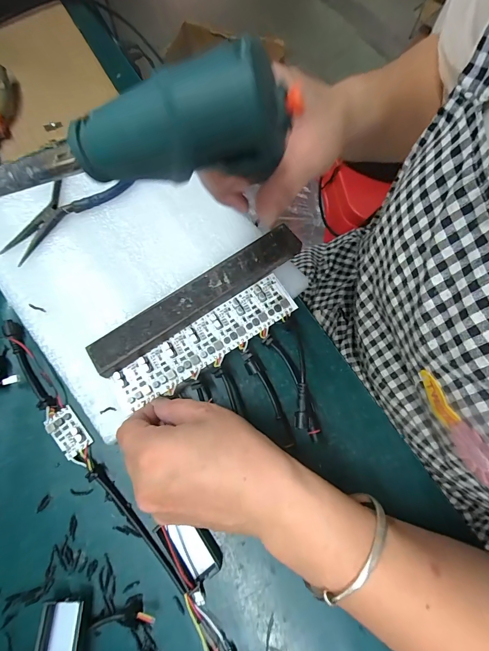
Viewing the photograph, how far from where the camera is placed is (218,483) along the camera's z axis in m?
0.179

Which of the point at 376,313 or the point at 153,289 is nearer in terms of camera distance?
the point at 376,313

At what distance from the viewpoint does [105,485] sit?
0.858ft

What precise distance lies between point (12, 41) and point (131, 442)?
1.714ft

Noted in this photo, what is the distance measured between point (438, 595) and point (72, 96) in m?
0.698

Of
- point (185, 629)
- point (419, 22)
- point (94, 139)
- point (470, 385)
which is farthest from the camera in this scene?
point (419, 22)

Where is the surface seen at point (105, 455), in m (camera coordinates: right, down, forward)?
(-0.118, 0.111, 0.273)

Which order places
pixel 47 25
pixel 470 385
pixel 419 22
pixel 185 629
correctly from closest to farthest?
pixel 470 385, pixel 185 629, pixel 47 25, pixel 419 22

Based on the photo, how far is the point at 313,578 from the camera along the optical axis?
179mm

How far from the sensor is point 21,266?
298mm

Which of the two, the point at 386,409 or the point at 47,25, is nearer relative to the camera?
the point at 386,409

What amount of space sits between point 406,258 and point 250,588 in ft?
0.873

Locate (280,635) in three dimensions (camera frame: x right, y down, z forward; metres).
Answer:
(0.027, 0.232, 0.240)

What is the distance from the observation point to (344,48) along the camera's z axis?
1.470 m

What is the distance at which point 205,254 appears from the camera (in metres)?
0.310

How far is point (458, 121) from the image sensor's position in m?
0.180

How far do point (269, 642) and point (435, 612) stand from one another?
139 millimetres

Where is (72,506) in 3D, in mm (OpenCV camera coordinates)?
(-139, 147, 261)

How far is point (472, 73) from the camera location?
17.4 centimetres

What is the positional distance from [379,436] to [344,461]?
0.127ft

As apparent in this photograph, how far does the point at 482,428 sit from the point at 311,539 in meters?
0.107

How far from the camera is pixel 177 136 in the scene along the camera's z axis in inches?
5.06
